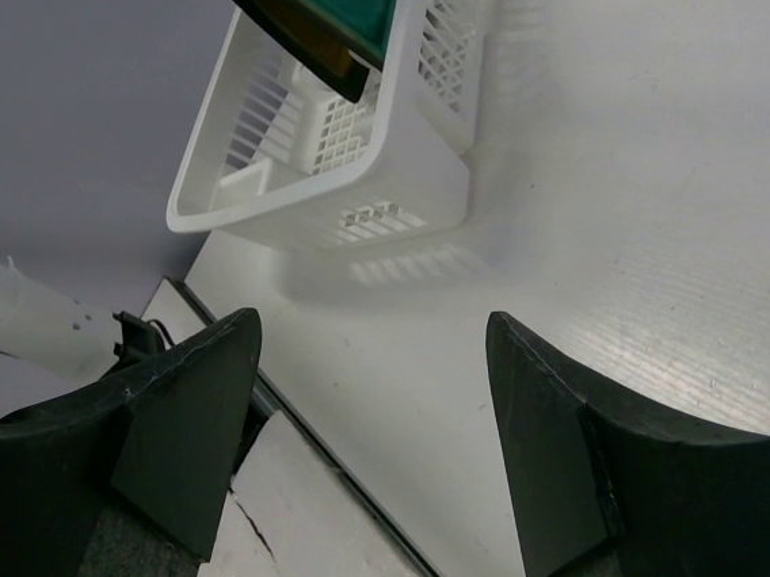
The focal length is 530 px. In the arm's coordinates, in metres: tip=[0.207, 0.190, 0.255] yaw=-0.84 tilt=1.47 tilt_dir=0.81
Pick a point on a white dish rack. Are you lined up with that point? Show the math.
White dish rack: pixel (377, 148)
Going straight down, the gripper lands at: (657, 457)
Offset right in the image ~ -0.081 m
Offset up in the image ~ 0.180 m
Image right, in the arm's axes = (cos(yaw), sin(yaw)) = (cos(-0.84), sin(-0.84)) = (0.667, -0.745)
Image up, in the arm's axes = (-sin(yaw), cos(yaw)) = (0.745, 0.667)
Move = offset right * image right + offset up * image up = -0.081 * (0.667, -0.745) + 0.180 * (0.745, 0.667) = (0.080, 0.180) m
Goal = tip + move = (0.207, 0.190) + (0.080, 0.180) = (0.287, 0.370) m
Distance to move = sqrt(0.080**2 + 0.180**2) = 0.197 m
Lined up (within 0.02 m)? 0.197 >= 0.02, so no
